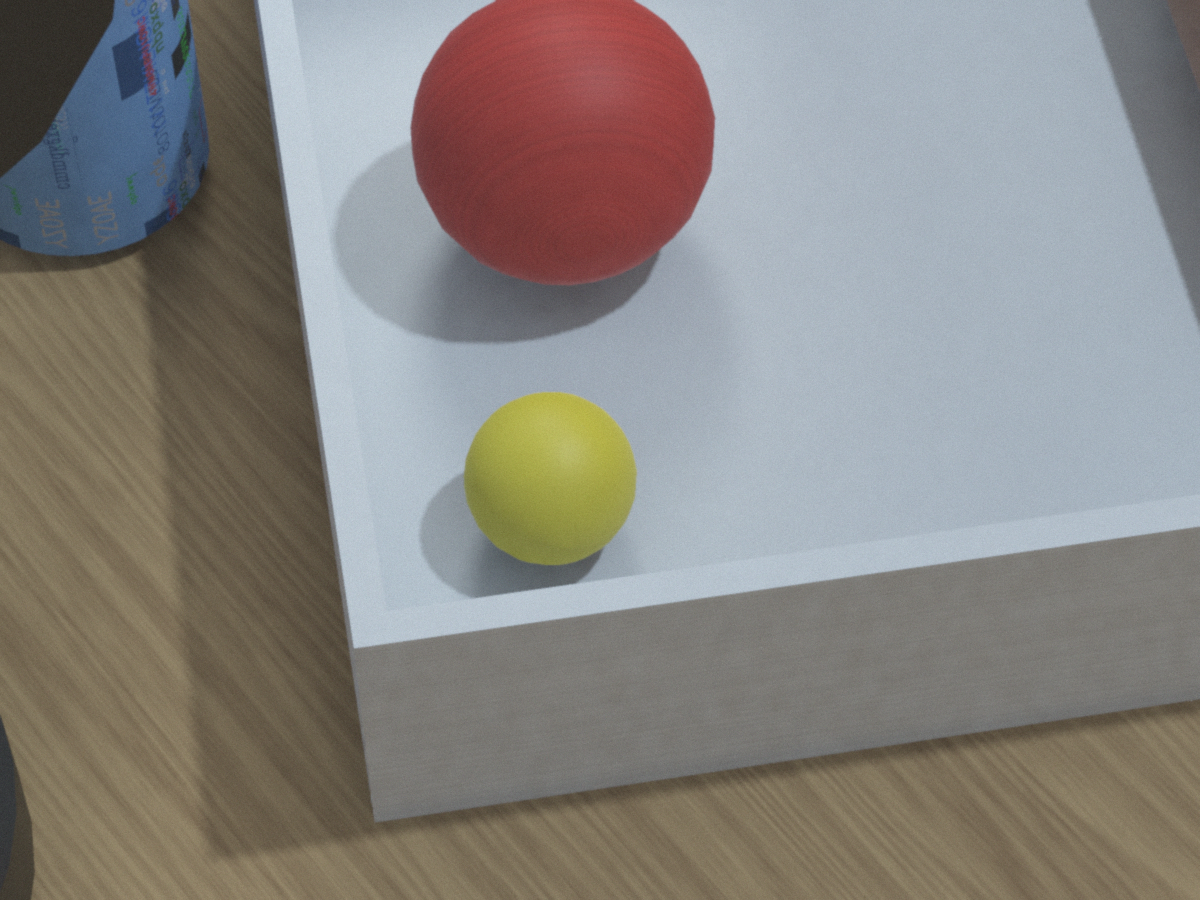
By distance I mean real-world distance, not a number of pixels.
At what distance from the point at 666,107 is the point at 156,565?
16.0cm

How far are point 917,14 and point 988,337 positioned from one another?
0.106 metres

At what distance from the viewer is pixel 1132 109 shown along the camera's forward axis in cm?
82.6

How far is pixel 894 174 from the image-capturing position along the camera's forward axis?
81.4cm

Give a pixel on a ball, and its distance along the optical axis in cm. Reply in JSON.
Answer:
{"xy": [550, 478], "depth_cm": 71.7}

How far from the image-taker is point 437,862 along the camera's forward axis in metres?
0.707

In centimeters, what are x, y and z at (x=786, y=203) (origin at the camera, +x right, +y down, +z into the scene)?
(4.7, -6.2, 80.8)

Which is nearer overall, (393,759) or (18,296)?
(393,759)

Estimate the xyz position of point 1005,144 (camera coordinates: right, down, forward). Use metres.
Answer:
(0.104, -0.078, 0.819)

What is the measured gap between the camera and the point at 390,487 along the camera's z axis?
0.759 meters

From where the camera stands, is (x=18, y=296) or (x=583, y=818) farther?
(x=18, y=296)

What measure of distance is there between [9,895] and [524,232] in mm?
195

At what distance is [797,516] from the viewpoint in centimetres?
75.5

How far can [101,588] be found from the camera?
0.747 m

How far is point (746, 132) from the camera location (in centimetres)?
82.1

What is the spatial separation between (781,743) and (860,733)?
18 mm

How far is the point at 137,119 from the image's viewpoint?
76.4 centimetres
